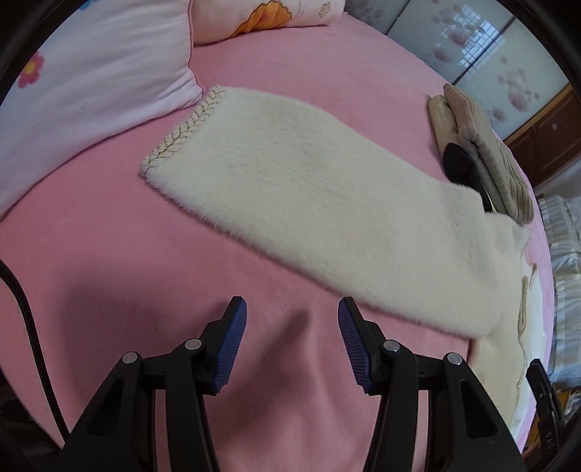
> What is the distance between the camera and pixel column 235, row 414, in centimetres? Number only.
11.0
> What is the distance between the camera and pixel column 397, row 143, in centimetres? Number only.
26.6
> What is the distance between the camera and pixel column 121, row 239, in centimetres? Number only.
12.7
